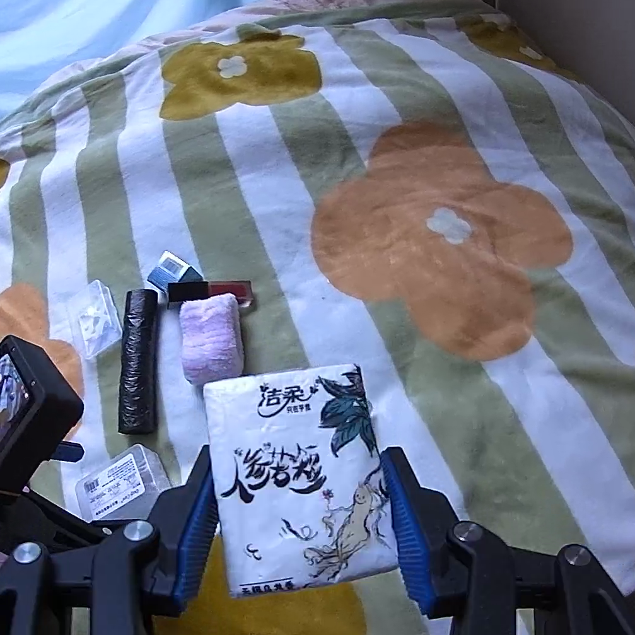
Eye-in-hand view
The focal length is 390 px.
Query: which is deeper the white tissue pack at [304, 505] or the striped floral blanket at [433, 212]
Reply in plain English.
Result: When the white tissue pack at [304, 505] and the striped floral blanket at [433, 212] are compared by camera distance, the farther is the striped floral blanket.
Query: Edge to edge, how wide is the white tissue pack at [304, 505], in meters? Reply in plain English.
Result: The physical width of the white tissue pack at [304, 505] comes out to 0.045m.
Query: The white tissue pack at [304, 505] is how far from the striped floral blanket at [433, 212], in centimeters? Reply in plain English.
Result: The white tissue pack at [304, 505] lies at a distance from the striped floral blanket at [433, 212] of about 36.1cm.
